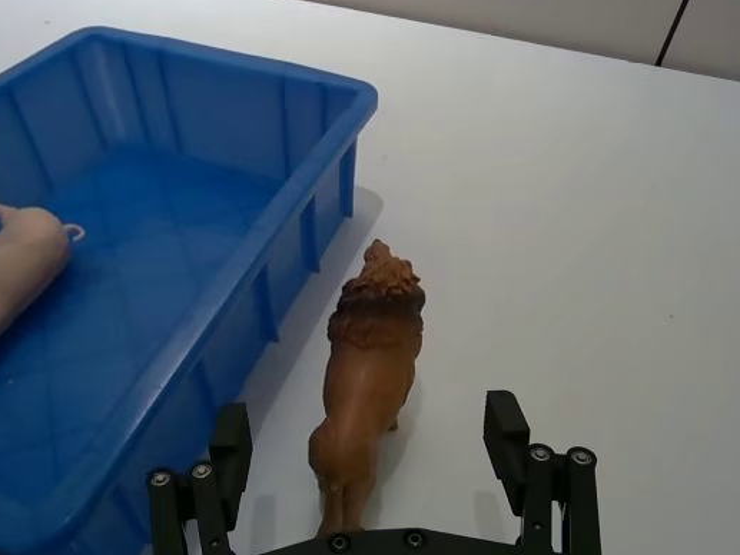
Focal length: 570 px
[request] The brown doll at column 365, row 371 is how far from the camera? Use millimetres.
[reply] 187 mm
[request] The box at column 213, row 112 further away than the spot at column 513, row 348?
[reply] Yes
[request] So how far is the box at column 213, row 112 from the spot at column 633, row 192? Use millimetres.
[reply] 259 mm
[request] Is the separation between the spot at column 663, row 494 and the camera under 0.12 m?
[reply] No
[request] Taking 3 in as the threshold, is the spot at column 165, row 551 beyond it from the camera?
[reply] Yes
